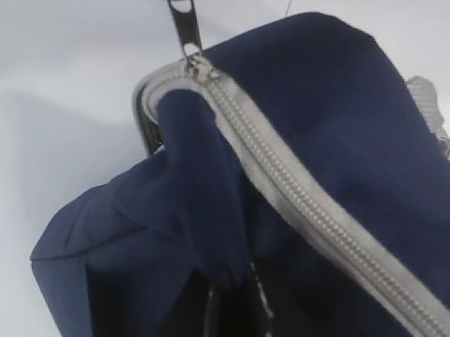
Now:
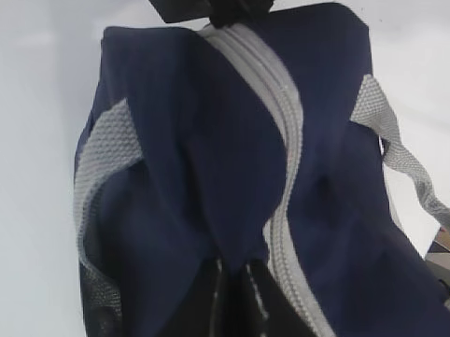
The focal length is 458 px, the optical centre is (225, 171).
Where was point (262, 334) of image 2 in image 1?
on the gripper
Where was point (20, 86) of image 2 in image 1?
out of view
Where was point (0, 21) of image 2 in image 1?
out of view
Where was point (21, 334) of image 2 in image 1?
out of view
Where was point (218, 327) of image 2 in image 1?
on the gripper
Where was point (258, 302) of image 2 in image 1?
on the gripper
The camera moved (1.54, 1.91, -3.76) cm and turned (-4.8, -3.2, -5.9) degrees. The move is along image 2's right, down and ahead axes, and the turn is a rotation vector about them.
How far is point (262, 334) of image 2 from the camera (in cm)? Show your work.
Match in image 1: it moves with the camera, so can't triangulate
Estimated depth: about 8.2 cm
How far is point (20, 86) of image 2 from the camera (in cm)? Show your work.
Match in image 1: out of view, so can't triangulate
Estimated depth: about 35.4 cm
